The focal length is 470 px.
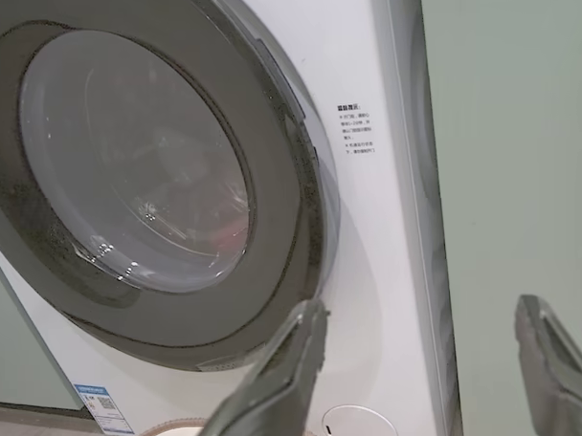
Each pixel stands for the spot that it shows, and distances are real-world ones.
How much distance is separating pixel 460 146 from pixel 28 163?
52.4 centimetres

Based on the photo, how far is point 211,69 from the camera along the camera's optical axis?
0.473 metres

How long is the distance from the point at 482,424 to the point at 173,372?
449 millimetres

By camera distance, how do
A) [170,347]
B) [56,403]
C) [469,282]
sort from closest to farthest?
[469,282] < [170,347] < [56,403]

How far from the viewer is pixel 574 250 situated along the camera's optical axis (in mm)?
414

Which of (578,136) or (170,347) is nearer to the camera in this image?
(578,136)

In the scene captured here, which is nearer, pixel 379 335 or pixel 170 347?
pixel 379 335

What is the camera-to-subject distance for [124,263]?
0.693m

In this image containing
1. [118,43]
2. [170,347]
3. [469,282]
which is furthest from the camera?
[170,347]

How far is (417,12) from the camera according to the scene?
40.0 centimetres

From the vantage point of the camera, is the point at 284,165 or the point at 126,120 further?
the point at 126,120

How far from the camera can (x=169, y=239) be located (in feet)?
2.164

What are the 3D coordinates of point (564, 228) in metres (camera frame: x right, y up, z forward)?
(0.265, -0.010, 0.410)

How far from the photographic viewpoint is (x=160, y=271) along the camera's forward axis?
683mm

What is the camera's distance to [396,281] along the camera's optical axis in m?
0.508

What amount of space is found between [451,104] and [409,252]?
0.164 meters

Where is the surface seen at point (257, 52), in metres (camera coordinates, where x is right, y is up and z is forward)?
(-0.027, 0.147, 0.439)

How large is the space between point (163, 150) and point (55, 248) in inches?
8.37

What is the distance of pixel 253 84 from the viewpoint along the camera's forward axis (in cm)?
44.7

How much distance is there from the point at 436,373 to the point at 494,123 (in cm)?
33.2

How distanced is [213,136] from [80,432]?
2.432 feet

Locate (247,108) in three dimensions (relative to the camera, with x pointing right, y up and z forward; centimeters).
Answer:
(-3.8, 10.2, 46.7)

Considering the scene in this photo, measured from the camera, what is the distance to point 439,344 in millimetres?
555
